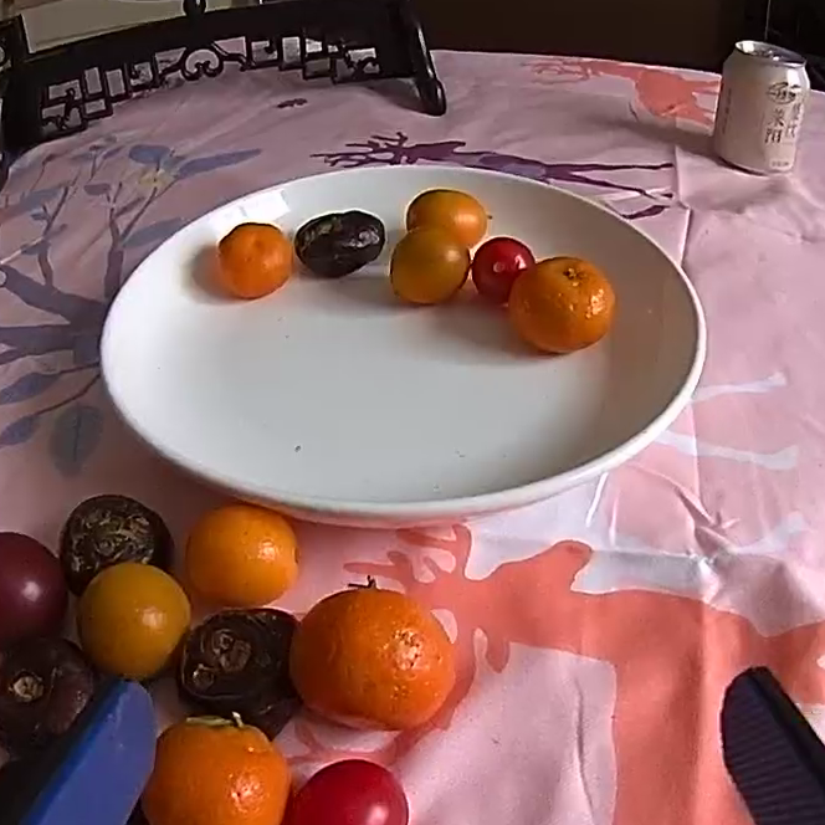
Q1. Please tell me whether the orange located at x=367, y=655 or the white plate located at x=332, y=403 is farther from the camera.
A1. The white plate.

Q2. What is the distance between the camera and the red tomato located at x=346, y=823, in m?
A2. 0.176 metres.

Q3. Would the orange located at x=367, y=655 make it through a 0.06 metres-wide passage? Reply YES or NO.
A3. YES.

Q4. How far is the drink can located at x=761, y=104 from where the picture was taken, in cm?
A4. 45.9 centimetres.

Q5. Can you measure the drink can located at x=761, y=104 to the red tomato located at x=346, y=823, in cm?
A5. 50.9 centimetres.

